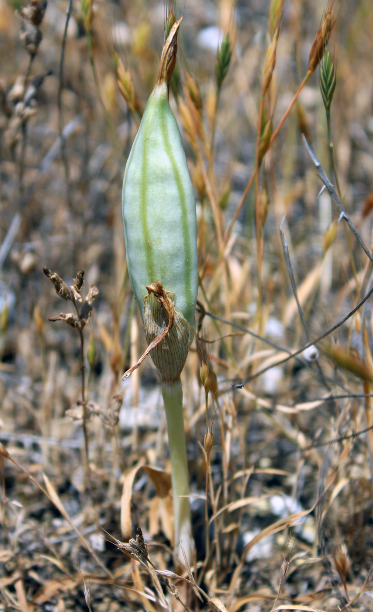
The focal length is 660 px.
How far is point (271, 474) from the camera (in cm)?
17.2
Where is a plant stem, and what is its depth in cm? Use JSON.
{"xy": [257, 203], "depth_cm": 13.9}
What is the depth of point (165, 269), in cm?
10.6
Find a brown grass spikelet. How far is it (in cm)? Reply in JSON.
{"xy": [270, 62], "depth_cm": 12.4}
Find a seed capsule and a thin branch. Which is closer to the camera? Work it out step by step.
Seed capsule: at (161, 200), depth: about 10.3 cm
Thin branch: at (291, 276), depth: about 12.6 cm
Depths: 10.3 < 12.6
Closer to the camera: seed capsule
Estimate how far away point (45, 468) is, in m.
0.165
